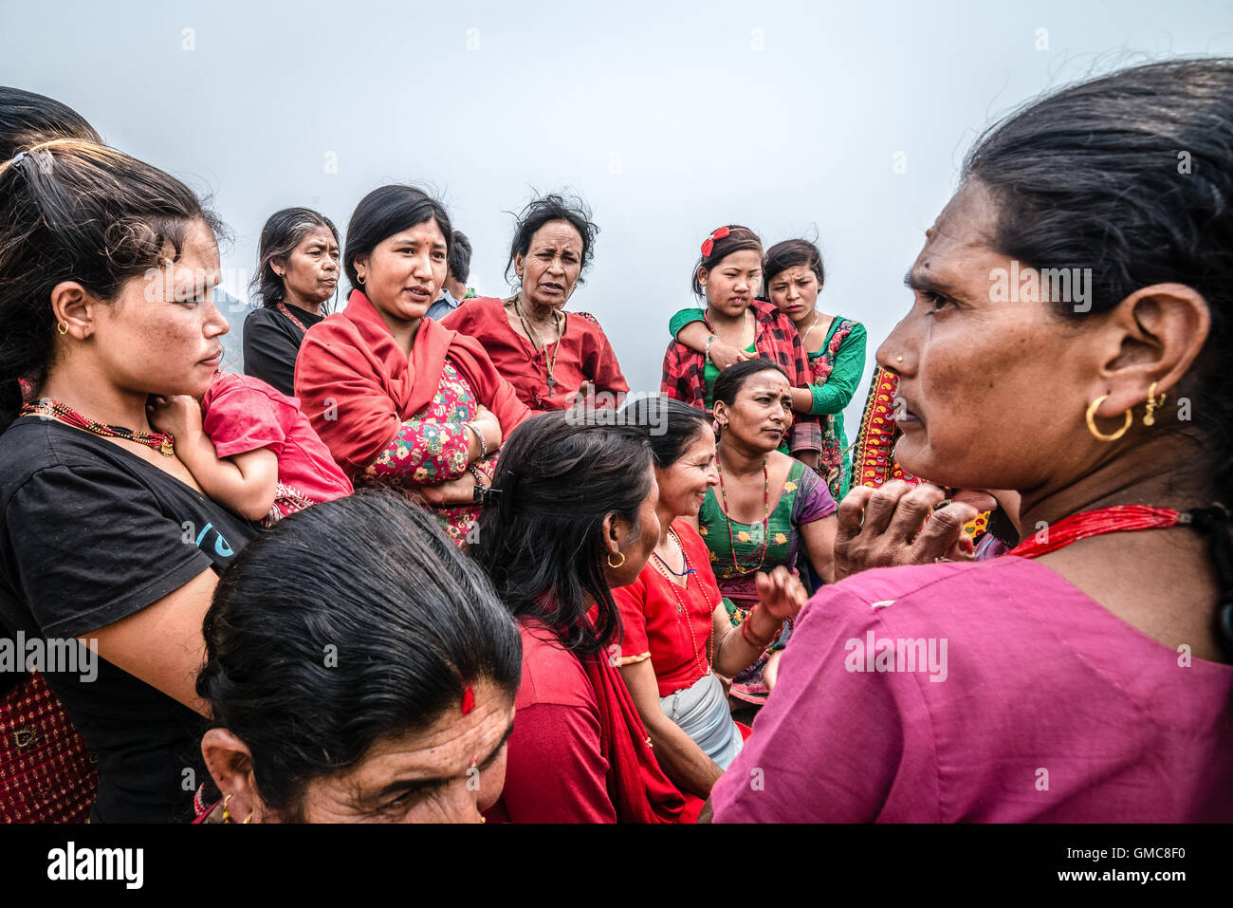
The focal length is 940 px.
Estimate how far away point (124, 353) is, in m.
0.899
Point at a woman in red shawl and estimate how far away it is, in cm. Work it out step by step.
Pixel: (572, 620)
Opposite edges: (565, 416), (583, 820)
Apparent size = √((583 − 565)² + (820 − 416)²) = 404 px
True size ≈ 51.3 cm
Depth = focal length × true size / apparent size = 940 × 51.3 / 404 = 119.4 cm
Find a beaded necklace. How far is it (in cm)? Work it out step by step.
Pixel: (99, 427)
Opposite edges: (25, 405), (174, 448)
Apparent size = √((174 − 25)² + (448 − 405)²) = 155 px
True size ≈ 14.9 cm
Depth = focal length × true size / apparent size = 940 × 14.9 / 155 = 90.4 cm
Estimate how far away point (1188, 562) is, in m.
0.610
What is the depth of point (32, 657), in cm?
87.0
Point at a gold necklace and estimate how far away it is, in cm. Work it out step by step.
Pixel: (686, 613)
Opposite edges: (670, 527), (708, 674)
Apparent size = √((708 − 670)² + (674 − 527)²) = 152 px
True size ≈ 23.6 cm
Depth = focal length × true size / apparent size = 940 × 23.6 / 152 = 145.9 cm
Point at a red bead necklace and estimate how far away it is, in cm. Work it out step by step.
Pixel: (1100, 526)
Opposite edges: (1006, 553), (1188, 514)
Apparent size = √((1188 − 1006)² + (553 − 514)²) = 186 px
True size ≈ 12.5 cm
Depth = focal length × true size / apparent size = 940 × 12.5 / 186 = 63.2 cm
